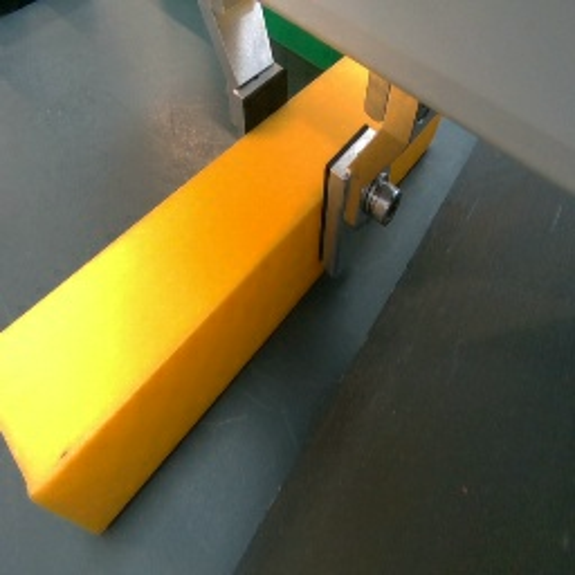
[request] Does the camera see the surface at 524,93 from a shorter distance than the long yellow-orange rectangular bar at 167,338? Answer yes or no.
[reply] Yes
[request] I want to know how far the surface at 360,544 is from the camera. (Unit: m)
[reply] Around 0.079m
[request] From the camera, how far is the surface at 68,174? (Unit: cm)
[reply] Around 16.9cm
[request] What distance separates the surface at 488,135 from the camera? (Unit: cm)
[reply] Around 5.8cm
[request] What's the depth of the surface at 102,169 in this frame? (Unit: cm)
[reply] Around 17.2cm
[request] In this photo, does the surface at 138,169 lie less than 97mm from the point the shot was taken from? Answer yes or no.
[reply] No
